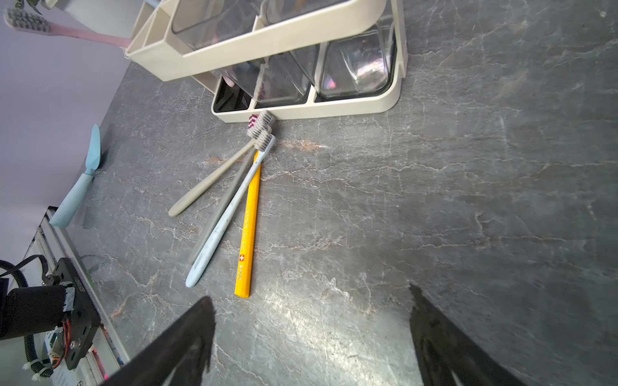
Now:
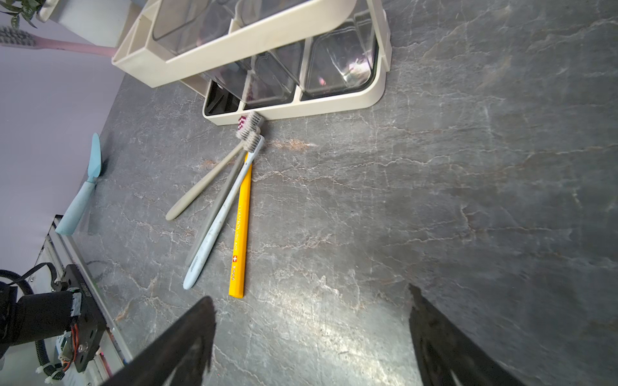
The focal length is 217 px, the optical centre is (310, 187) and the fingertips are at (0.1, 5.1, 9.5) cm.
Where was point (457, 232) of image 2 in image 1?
[471, 239]
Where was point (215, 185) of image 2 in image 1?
[222, 183]
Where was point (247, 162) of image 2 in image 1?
[257, 161]
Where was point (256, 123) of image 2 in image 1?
[268, 122]
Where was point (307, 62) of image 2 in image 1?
[322, 64]
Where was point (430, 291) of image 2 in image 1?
[443, 297]
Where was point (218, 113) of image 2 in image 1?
[227, 110]
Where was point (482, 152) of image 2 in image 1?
[497, 161]
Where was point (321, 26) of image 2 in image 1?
[348, 29]
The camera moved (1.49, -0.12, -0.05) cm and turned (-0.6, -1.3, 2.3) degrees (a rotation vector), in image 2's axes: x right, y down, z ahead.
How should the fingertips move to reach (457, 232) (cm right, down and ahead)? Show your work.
Match in image 1: (471, 239)
Lens distortion: small
With the camera's turn undone = (471, 239) rotated by (0.6, 1.3, -2.3) degrees = (480, 231)
Disparity in x = 480 - 457 = 23 px
Pixels from centre = 480 - 310 = 170 px
Depth = (focal length * move right - pixels from centre * move ahead) / disparity = (217 * 1.49 - 170 * (-0.05)) / 23 = (323.33 - (-8.5)) / 23 = 331.83 / 23 = 14.4 cm
Right of the camera ≈ 9.8 cm
Down from the camera ≈ 2.8 cm
Offset = (right, down, depth) - fingertips = (9.8, 2.8, 14.4) - (0.1, 5.1, 9.5) = (9.7, -2.3, 4.9) cm
Would the fingertips close on that exact spot? no
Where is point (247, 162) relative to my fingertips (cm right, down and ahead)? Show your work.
Match in image 1: (257, 161)
Lens distortion: small
With the camera's turn undone = (257, 161) rotated by (0.6, 1.3, -2.3) degrees = (261, 161)
Disparity in x = 261 - 247 = 14 px
Pixels from centre = 261 - 310 = -49 px
Depth = (focal length * move right - pixels from centre * move ahead) / disparity = (217 * 1.49 - (-49) * (-0.05)) / 14 = (323.33 - 2.45) / 14 = 320.88 / 14 = 22.9 cm
Right of the camera = (x - centre x) * depth / focal length = (247 - 310) * 22.9 / 217 = -6.6 cm
Down from the camera = (y - centre y) * depth / focal length = (162 - 187) * 22.9 / 217 = -2.6 cm
Offset = (right, down, depth) - fingertips = (-6.6, -2.6, 22.9) - (0.1, 5.1, 9.5) = (-6.7, -7.7, 13.4) cm
Would the fingertips close on that exact spot? no
